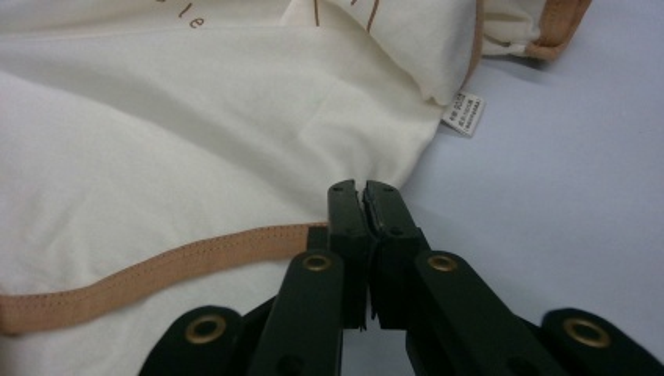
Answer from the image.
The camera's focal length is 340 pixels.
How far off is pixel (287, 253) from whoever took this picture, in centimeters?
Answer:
Somewhere near 10.3 cm.
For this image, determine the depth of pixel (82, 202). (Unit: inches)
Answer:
About 5.4 in.
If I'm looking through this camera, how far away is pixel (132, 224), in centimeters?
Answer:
Close to 13.1 cm.
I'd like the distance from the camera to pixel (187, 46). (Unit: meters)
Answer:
It's 0.171 m away.
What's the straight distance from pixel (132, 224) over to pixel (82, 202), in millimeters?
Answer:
Best guess: 27 mm.
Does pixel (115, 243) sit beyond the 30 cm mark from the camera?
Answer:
no
